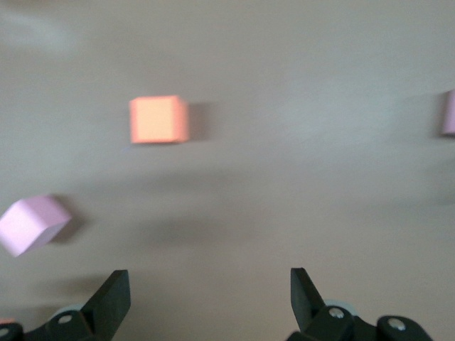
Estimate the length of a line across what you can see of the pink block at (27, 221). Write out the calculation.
Real size ~ 8.6 cm
Edge pixels: (11, 204), (48, 242)
Size in the image = sqrt((48 - 11)**2 + (242 - 204)**2) = 53 px
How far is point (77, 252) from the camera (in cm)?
47.3
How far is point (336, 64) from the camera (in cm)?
40.8
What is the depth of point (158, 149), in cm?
44.5
